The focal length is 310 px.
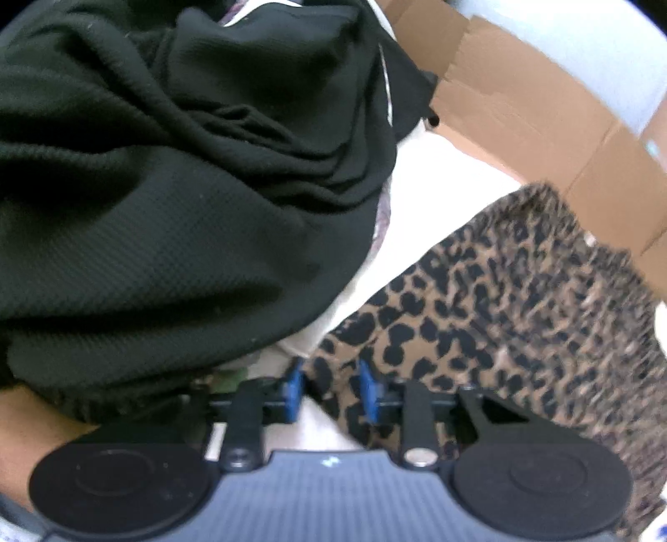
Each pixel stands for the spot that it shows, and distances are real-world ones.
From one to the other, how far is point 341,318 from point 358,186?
9.4 cm

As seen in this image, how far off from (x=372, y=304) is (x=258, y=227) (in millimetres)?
78

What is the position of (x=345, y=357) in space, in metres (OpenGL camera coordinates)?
(0.009, -0.033, -0.157)

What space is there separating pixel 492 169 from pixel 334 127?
24.5 centimetres

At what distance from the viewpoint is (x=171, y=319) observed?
0.102 meters

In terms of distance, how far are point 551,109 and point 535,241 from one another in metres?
0.275

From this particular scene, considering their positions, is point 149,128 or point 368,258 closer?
point 149,128

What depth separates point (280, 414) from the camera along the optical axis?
93mm

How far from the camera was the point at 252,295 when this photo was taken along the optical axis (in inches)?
5.12

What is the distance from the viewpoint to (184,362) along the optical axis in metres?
0.103

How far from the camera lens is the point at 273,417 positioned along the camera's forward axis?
93mm

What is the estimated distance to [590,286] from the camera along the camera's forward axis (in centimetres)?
24.0

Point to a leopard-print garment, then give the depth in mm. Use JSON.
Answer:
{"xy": [501, 299], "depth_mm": 218}

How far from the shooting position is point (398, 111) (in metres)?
0.241

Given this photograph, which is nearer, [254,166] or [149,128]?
[149,128]

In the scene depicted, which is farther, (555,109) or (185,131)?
(555,109)

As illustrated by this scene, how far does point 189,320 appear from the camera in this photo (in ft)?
0.355

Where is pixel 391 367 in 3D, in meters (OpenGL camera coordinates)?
(0.034, -0.039, -0.160)
